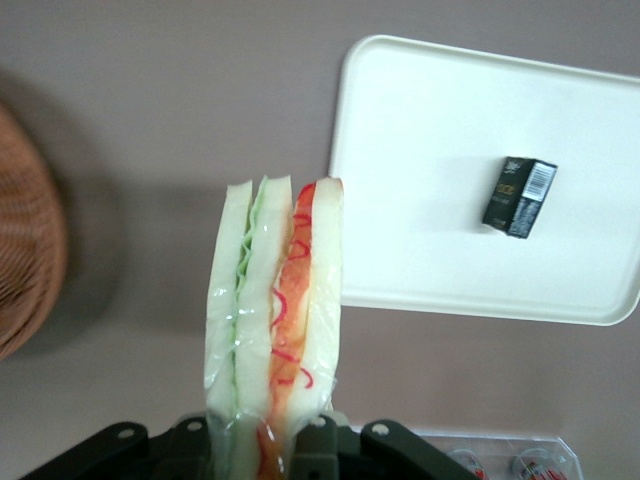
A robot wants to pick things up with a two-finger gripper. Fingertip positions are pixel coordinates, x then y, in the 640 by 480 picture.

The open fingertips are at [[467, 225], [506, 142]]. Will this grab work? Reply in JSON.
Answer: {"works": false, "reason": "misses"}

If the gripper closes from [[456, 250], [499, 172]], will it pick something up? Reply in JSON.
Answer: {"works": false, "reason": "slips"}

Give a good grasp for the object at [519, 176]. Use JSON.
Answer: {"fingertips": [[494, 238], [533, 153]]}

